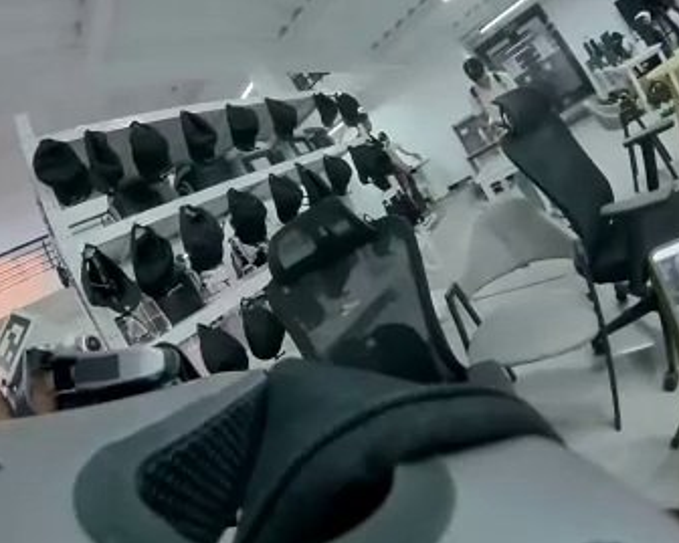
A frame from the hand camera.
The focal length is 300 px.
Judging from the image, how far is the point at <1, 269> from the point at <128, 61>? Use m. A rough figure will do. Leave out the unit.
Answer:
5.6
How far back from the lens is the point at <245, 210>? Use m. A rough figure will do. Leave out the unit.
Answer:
1.2
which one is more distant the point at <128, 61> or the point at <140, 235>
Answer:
point at <128, 61>
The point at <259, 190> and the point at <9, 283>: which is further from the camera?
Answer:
point at <9, 283>
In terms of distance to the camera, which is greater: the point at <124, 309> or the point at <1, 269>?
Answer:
point at <1, 269>
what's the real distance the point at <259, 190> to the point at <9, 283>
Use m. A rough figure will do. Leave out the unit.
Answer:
6.3
